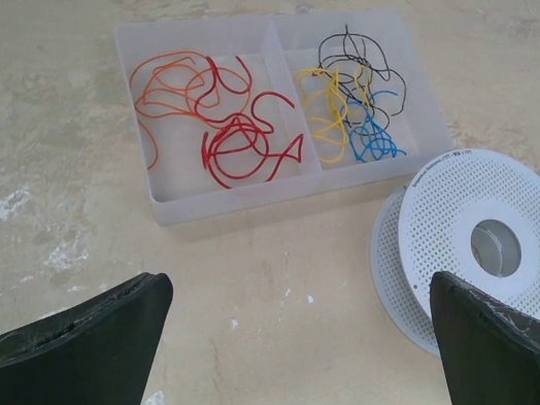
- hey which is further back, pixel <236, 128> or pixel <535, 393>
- pixel <236, 128>
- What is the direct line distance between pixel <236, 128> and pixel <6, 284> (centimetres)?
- 23.2 cm
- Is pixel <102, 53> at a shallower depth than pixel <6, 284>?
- nope
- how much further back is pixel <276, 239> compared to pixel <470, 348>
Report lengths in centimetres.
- 31.3 cm
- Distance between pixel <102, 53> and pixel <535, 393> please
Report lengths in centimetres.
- 46.8 cm
